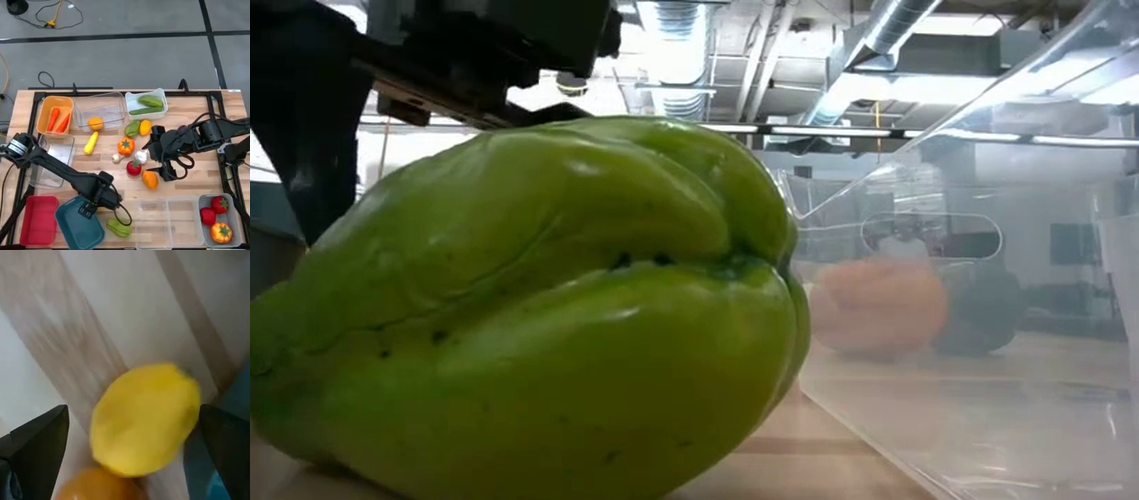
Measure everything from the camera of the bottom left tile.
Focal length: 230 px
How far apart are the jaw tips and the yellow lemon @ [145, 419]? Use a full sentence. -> The gap from the gripper tips to the yellow lemon @ [145, 419] is around 0.6 centimetres.
